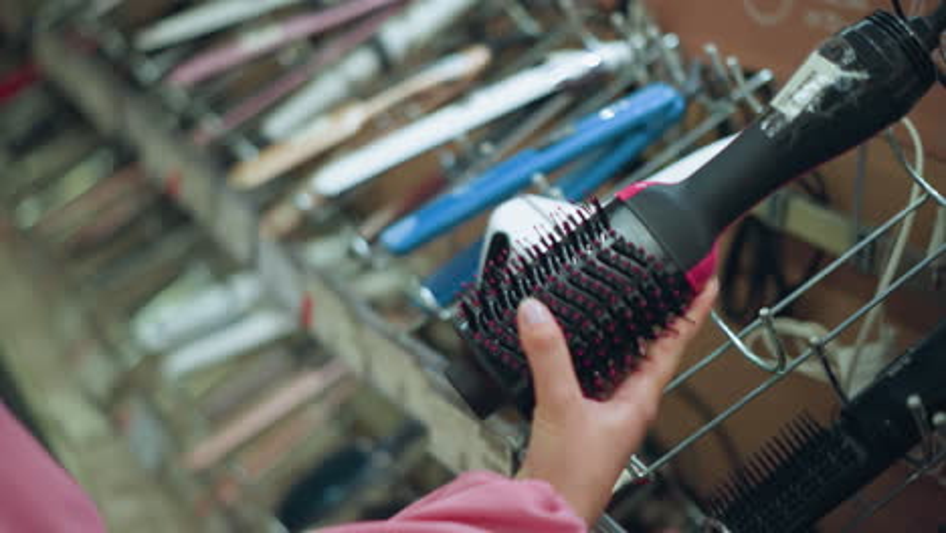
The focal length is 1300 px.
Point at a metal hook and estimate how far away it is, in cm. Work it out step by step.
Location: (829, 370)
Endpoints: (813, 338), (845, 404)
Size in the image = √((845 − 813)² + (404 − 338)²) = 73 px
True size ≈ 3.9 cm
Distance = focal length × true size ÷ size in the image = 1300 × 3.9 ÷ 73 = 69.5 cm
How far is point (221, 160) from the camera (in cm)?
111.3
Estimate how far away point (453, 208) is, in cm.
83.2
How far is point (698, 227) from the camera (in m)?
0.66
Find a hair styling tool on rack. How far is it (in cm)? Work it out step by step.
Location: (457, 120)
Endpoints: (296, 200), (619, 43)
Size in the image = √((619 − 296)² + (200 − 43)²) = 359 px
True size ≈ 25.6 cm
Distance = focal length × true size ÷ size in the image = 1300 × 25.6 ÷ 359 = 92.7 cm
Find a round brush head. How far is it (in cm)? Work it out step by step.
Location: (581, 301)
Endpoints: (447, 372), (666, 259)
Size in the image = √((666 − 447)² + (372 − 259)²) = 246 px
True size ≈ 12.6 cm
Distance = focal length × true size ÷ size in the image = 1300 × 12.6 ÷ 246 = 66.6 cm
